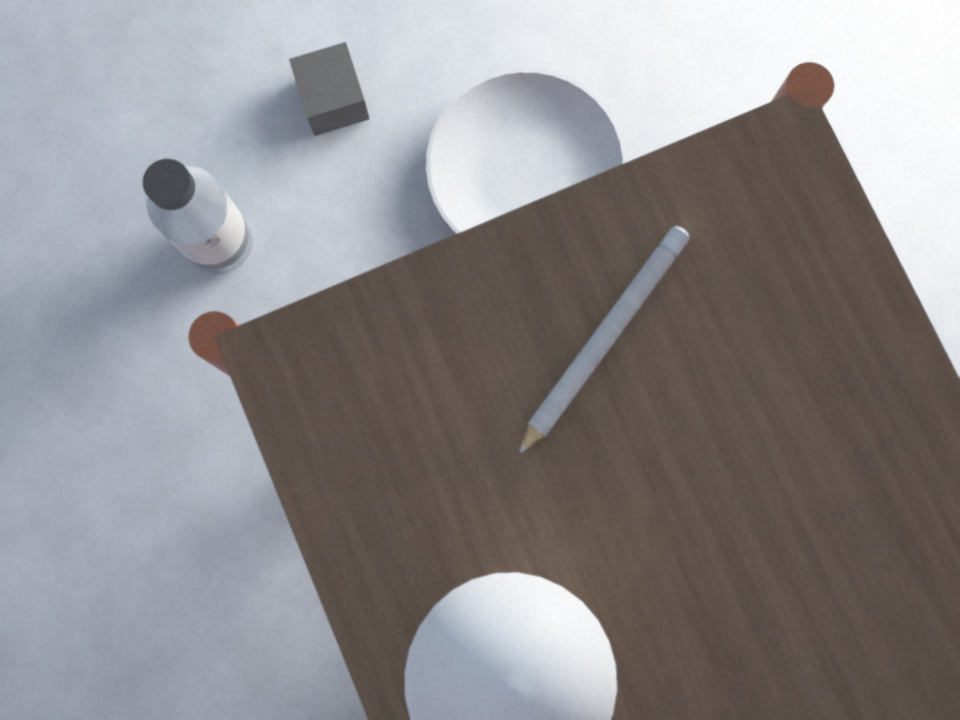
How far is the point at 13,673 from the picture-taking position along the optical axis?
0.79 m

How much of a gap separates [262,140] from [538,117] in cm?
21.2

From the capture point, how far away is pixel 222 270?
0.83m

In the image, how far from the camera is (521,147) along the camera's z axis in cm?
84.8

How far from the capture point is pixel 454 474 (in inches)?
15.63

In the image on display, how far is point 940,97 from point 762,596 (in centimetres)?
60.4

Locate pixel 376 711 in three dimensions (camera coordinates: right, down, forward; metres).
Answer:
(-0.036, 0.121, 0.384)

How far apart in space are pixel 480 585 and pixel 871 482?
0.15m

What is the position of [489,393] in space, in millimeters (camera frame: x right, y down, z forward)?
(3, 12, 402)

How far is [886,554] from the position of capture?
39.2 cm

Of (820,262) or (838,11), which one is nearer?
(820,262)

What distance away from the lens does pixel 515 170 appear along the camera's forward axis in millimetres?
845

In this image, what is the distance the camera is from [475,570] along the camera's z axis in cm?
39.2

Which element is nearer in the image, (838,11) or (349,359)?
(349,359)

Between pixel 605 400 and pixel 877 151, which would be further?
pixel 877 151

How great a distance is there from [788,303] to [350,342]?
0.16m

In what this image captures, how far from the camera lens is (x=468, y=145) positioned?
0.84 meters
